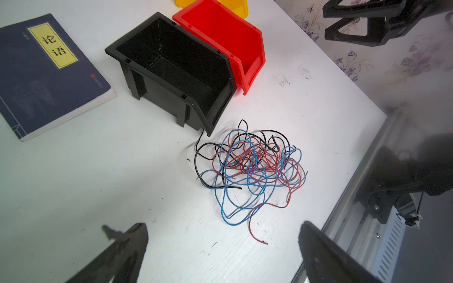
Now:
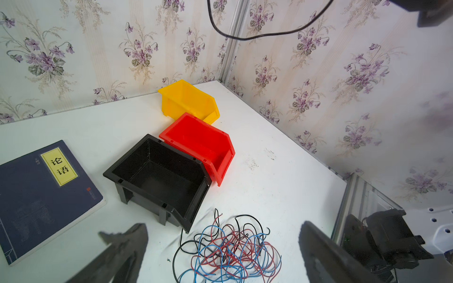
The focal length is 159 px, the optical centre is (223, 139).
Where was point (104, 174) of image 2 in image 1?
[106, 50]
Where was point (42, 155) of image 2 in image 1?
[29, 29]
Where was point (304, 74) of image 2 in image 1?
out of view
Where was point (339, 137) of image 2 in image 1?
[396, 59]
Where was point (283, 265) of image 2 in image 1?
[306, 181]
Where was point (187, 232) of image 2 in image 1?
[208, 135]
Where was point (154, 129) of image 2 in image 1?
hidden
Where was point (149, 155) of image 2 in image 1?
[161, 48]
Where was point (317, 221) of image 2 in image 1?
[347, 148]
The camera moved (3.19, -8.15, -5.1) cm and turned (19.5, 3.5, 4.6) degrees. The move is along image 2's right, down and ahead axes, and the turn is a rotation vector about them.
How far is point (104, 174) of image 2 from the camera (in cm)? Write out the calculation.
Match in image 1: (106, 50)
Lens distortion: small, but non-square pixels can throw off triangulation
Depth by eye ≈ 28.0 cm
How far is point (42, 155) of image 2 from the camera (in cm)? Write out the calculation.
Match in image 1: (29, 29)
Lens distortion: small, but non-square pixels can throw off triangulation
Depth by eye ≈ 33.1 cm
